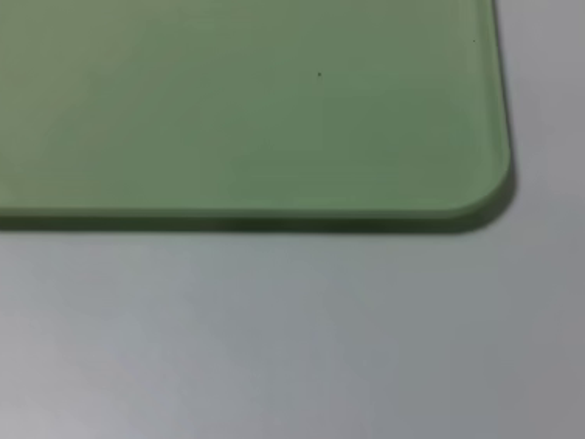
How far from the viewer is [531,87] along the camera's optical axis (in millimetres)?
437

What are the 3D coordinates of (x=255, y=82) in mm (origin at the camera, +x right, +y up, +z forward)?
(-18, 64, 444)

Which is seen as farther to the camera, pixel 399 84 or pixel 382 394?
pixel 399 84

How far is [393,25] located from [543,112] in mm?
85

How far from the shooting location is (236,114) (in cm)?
43.5

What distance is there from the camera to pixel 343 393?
365 millimetres

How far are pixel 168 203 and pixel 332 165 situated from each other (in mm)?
74

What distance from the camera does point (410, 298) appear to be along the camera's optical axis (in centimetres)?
38.4

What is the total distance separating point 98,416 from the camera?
14.39 inches

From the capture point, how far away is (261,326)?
38.1cm

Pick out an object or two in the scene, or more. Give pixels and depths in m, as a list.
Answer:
- tray [222, 36]: 0.460 m

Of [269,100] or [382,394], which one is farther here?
[269,100]

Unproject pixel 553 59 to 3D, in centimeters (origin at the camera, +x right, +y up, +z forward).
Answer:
(12.2, 7.5, 44.4)

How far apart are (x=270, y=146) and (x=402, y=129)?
6.0 centimetres

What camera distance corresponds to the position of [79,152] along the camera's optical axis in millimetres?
429

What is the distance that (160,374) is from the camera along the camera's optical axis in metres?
0.37

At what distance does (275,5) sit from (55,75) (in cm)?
11.3
